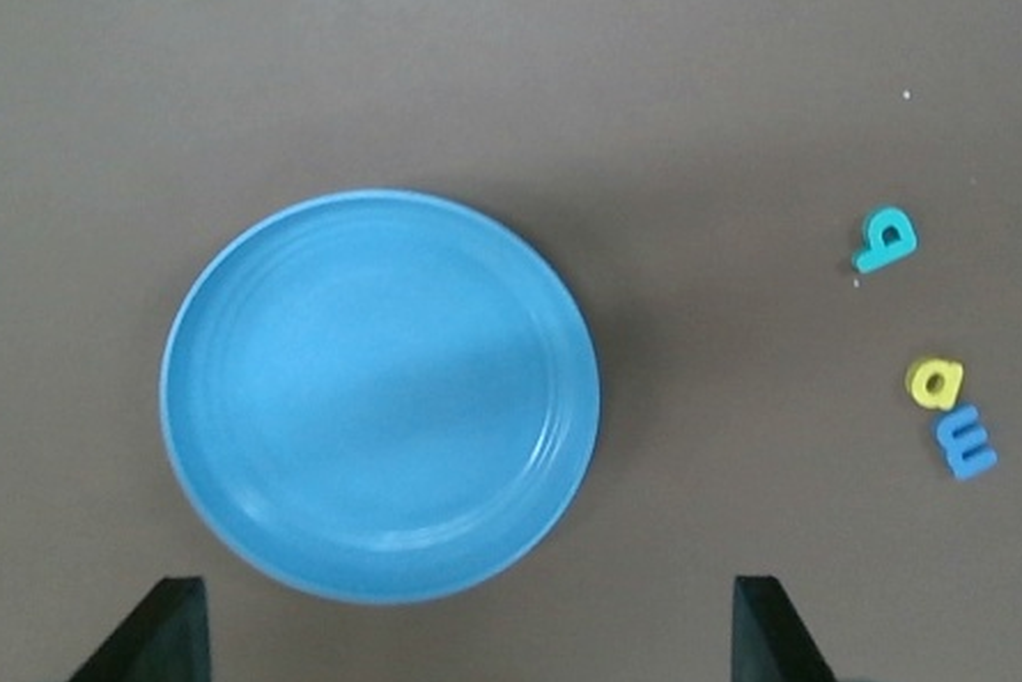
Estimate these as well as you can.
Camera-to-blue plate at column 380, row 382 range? I'd estimate 0.420 metres.
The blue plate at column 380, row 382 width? It measures about 0.197 metres.
